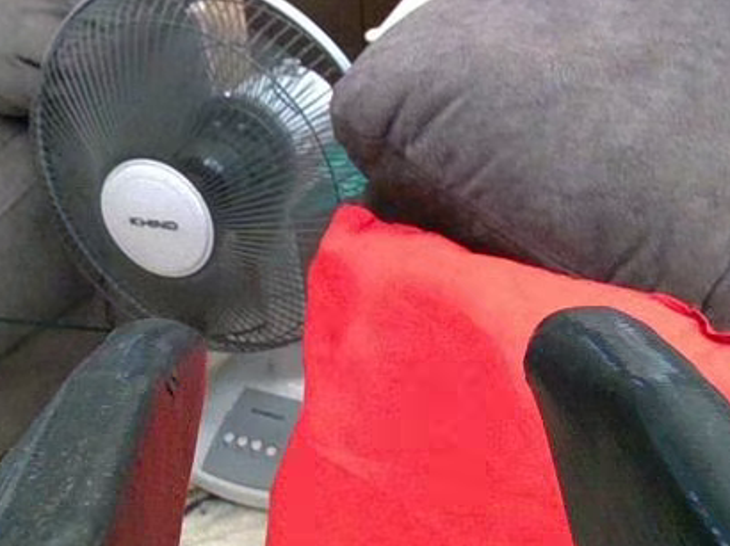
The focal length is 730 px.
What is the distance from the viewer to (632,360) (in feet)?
0.28

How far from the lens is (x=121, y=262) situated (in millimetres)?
611

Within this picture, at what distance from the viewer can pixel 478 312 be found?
0.34 metres

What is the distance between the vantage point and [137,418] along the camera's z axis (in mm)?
70

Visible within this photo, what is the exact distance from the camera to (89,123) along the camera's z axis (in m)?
0.58

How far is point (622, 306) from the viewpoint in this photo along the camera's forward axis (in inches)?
12.61

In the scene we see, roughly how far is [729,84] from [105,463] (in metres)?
0.40

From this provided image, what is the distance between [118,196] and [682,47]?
1.355 feet

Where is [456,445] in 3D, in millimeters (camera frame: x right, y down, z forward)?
(41, 79, 327)

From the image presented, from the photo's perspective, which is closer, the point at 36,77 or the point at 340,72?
the point at 340,72

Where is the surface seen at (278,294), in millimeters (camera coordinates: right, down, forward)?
(-75, 18, 609)

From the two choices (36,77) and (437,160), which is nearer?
(437,160)

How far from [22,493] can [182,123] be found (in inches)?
21.79

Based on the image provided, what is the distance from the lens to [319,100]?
1.837ft

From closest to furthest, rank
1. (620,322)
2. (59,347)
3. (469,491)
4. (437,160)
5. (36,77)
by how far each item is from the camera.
(620,322) → (469,491) → (437,160) → (36,77) → (59,347)

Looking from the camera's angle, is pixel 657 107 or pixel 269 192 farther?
pixel 269 192

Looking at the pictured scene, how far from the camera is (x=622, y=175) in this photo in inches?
13.36

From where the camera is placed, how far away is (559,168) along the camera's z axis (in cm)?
34.6

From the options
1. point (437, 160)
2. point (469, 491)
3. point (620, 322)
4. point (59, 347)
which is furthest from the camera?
point (59, 347)

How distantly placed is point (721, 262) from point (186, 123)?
0.41 meters

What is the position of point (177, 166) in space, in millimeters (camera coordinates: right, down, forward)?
(-148, -84, 557)

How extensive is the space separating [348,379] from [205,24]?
328mm

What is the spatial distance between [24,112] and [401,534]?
56.4 cm
